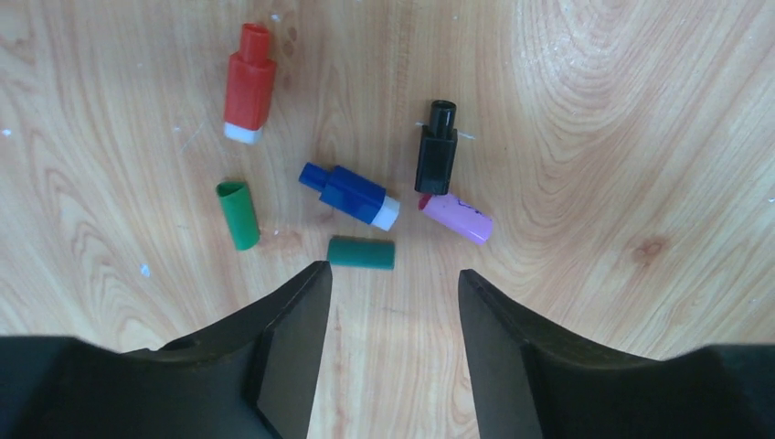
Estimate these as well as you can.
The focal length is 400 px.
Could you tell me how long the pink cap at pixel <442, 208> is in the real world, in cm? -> 3.1 cm
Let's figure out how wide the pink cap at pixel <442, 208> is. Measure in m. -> 0.012 m
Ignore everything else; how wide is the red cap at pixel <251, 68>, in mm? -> 15 mm
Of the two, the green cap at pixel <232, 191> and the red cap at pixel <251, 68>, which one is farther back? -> the green cap
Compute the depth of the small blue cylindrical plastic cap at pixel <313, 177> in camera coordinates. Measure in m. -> 0.154 m
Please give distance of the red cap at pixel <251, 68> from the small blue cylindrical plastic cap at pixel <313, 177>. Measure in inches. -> 1.7 in
